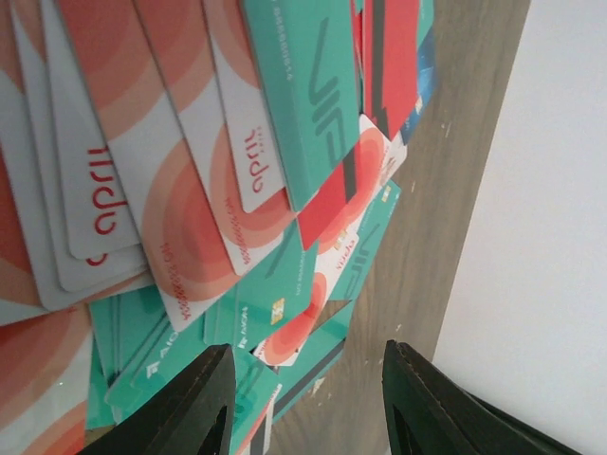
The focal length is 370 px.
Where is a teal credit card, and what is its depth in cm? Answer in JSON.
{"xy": [377, 213], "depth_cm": 24.7}
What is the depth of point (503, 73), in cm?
43.4
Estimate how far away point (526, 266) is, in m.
0.616
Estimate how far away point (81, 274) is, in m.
0.079
